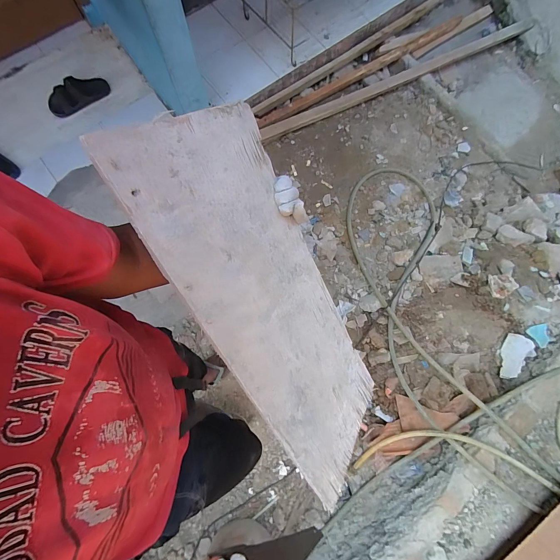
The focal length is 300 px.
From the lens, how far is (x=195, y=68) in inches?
47.69

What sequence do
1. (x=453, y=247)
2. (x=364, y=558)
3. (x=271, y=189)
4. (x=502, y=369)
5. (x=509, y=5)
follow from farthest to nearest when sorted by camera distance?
(x=509, y=5) → (x=453, y=247) → (x=502, y=369) → (x=364, y=558) → (x=271, y=189)

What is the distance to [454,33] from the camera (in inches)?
74.68

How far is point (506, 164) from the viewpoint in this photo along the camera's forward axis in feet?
5.630

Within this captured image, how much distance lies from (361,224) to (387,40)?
1195 millimetres

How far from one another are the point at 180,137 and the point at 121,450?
38.0cm

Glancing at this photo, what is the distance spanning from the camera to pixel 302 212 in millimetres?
564

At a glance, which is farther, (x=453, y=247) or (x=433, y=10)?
(x=433, y=10)

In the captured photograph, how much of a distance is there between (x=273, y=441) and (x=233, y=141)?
4.189 feet

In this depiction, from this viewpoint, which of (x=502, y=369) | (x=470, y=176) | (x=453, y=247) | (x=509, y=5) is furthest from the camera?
(x=509, y=5)

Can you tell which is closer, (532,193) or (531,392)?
(531,392)

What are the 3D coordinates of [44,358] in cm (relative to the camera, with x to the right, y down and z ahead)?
(-19.3, 6.4, 24.3)

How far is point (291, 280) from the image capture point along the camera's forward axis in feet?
1.852

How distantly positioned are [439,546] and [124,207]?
1480mm

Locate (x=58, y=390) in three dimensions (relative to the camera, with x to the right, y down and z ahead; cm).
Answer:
(-18.9, 9.4, 25.4)

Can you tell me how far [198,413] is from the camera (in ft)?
1.915

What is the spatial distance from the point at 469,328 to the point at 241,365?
134.0 cm

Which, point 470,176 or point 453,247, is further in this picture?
point 470,176

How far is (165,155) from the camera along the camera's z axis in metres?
0.377

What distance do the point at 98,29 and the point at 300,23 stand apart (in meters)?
1.037

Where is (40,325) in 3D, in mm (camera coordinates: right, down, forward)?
(-189, 36, 234)

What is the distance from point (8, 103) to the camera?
1.401 metres

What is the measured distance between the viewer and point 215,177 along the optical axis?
0.439 meters
